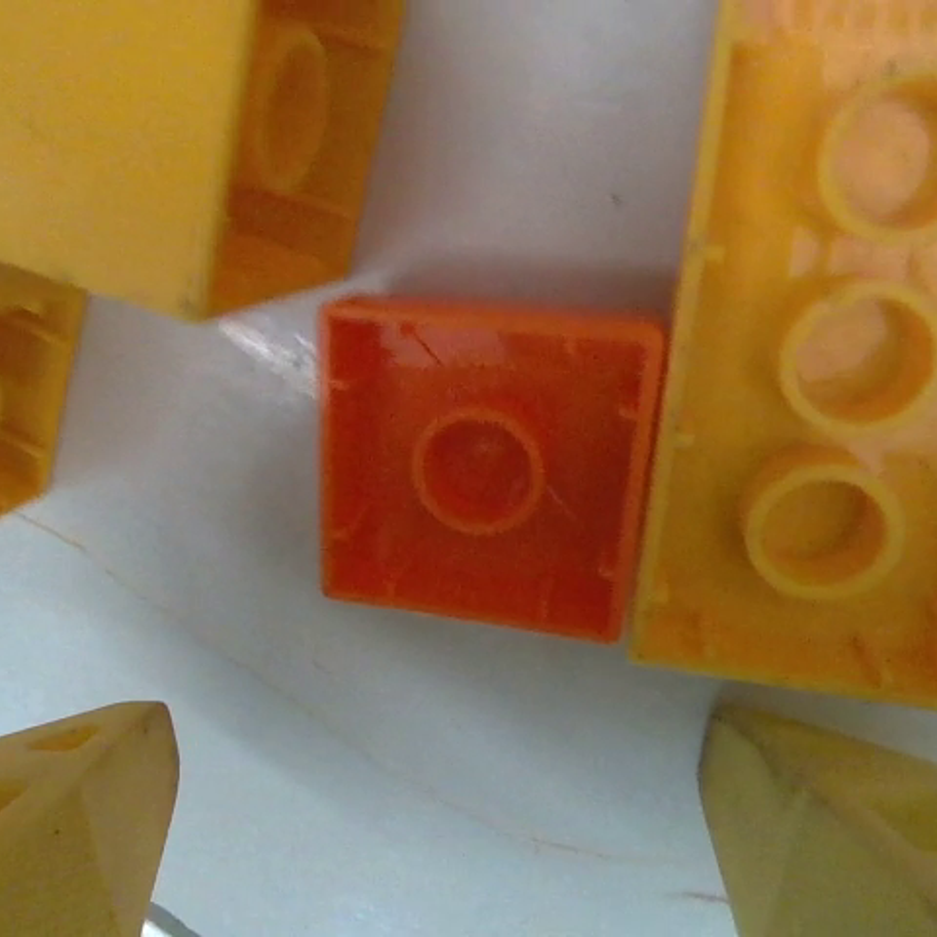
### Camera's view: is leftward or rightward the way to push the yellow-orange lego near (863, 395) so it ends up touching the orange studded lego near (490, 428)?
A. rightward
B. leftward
B.

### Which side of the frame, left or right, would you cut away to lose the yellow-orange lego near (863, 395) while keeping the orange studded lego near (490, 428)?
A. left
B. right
B.

